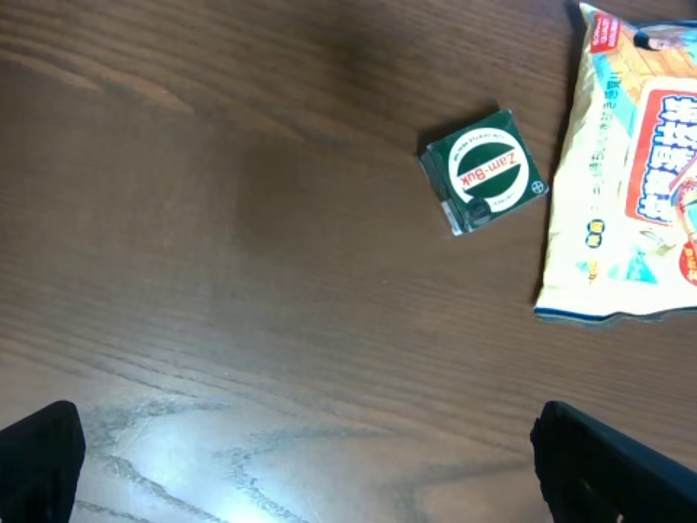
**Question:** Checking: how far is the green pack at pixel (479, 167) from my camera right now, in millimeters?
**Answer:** 304 millimeters.

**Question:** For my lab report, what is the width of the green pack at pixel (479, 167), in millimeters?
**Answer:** 65 millimeters.

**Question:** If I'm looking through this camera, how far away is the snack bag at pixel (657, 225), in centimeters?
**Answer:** 29.6 centimeters.

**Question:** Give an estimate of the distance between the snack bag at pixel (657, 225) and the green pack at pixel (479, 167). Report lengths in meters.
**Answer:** 0.117 meters.

